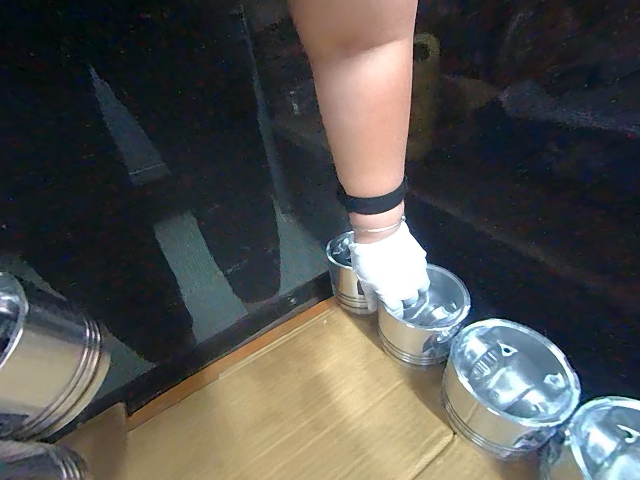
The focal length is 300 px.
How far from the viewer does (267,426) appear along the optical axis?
15.22 inches

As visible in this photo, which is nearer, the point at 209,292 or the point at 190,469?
the point at 190,469

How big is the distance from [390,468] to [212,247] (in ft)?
1.40

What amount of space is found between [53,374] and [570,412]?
0.45 meters

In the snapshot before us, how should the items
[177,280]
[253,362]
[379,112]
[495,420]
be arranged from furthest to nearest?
[177,280] → [253,362] → [495,420] → [379,112]

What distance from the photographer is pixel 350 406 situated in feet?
1.29

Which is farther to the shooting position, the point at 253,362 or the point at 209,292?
the point at 209,292

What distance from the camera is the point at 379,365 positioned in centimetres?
43.3

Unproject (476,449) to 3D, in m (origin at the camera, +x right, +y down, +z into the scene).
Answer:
(0.176, 0.236, 0.340)

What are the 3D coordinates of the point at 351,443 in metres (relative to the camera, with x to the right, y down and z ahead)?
(0.038, 0.243, 0.362)

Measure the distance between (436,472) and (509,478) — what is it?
0.07 meters

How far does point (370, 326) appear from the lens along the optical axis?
1.616 ft

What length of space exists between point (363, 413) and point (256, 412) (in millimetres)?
141

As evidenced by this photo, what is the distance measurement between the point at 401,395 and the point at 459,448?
81 millimetres

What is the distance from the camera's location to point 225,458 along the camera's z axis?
0.36 m

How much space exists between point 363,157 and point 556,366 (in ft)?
0.96

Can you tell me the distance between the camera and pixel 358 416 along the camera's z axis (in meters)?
0.38

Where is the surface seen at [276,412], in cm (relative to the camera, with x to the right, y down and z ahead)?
(-5.7, 22.6, 40.0)

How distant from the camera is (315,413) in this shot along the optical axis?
0.39m

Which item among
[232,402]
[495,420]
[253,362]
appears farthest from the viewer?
[253,362]

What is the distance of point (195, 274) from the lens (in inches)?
21.68

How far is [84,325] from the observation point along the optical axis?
0.27 metres

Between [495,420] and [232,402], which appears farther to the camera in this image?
[232,402]
